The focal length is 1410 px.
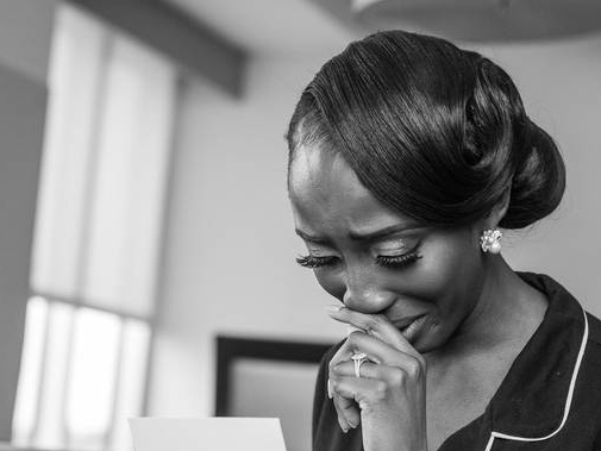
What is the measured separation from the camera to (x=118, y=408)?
784 cm

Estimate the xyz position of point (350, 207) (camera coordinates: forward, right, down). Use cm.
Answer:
(132, 5, -2)

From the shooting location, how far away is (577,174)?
7.97 m

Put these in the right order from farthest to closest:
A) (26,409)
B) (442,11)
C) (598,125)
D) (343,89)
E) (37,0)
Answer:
1. (598,125)
2. (26,409)
3. (37,0)
4. (442,11)
5. (343,89)

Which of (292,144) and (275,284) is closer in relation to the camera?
(292,144)

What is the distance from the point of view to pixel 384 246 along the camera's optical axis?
1327 mm

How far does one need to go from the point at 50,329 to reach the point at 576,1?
3.99 meters

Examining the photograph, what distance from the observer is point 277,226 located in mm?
8478

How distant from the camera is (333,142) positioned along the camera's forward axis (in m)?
1.34

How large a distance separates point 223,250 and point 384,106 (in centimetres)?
720

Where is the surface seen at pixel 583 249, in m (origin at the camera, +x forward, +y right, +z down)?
(7.99, 1.58, 0.13)

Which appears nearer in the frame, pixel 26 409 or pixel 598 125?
pixel 26 409

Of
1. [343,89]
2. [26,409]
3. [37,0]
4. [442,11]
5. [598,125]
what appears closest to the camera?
[343,89]

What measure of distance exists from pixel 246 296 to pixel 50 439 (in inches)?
72.5

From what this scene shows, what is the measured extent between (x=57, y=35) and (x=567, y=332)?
5769 millimetres

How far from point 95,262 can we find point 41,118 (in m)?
2.71

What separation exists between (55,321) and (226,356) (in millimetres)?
3401

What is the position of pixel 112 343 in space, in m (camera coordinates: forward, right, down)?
(7.79, -1.05, 0.66)

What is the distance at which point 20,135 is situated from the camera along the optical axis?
480 cm

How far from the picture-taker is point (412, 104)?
52.4 inches

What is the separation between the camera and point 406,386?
51.0 inches

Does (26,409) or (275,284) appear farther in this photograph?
(275,284)

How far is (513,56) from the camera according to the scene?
8.17 meters
